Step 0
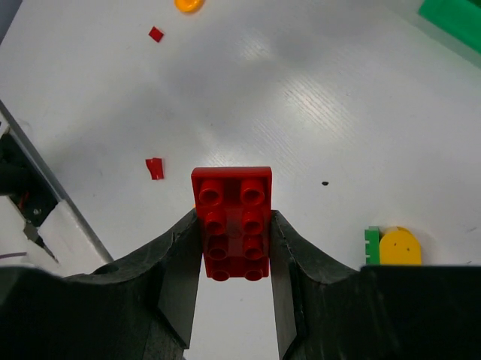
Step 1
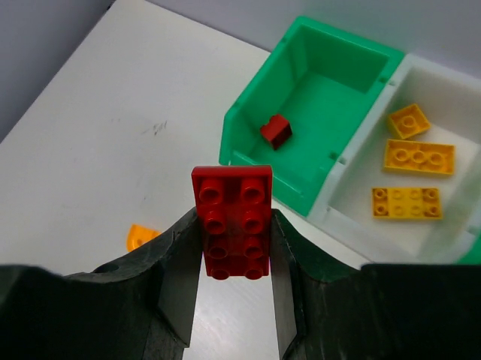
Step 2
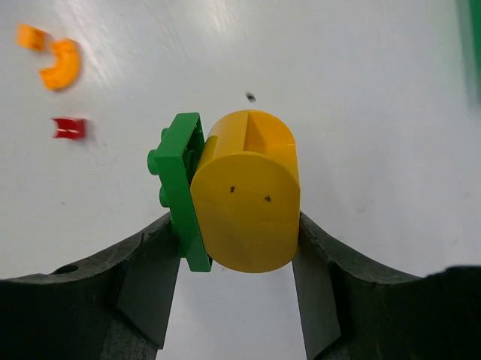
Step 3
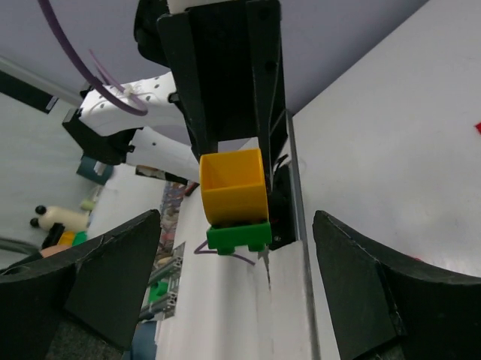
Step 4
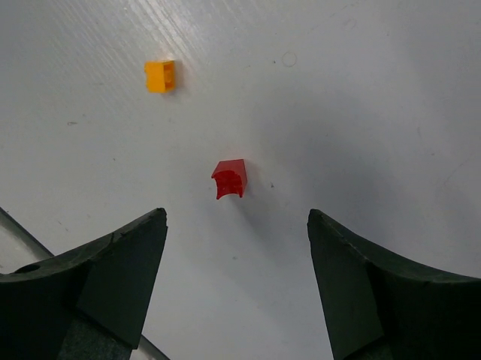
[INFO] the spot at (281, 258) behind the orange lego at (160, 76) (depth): 0.061 m
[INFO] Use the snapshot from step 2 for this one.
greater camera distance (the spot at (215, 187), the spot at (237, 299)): The spot at (237, 299)
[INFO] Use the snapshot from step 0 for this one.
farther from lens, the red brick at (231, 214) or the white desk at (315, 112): The white desk
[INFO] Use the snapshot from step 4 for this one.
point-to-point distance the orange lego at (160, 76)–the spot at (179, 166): 0.061 m
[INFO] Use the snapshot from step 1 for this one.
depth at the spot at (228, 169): 0.127 m
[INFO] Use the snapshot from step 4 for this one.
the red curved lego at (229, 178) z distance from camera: 0.176 m
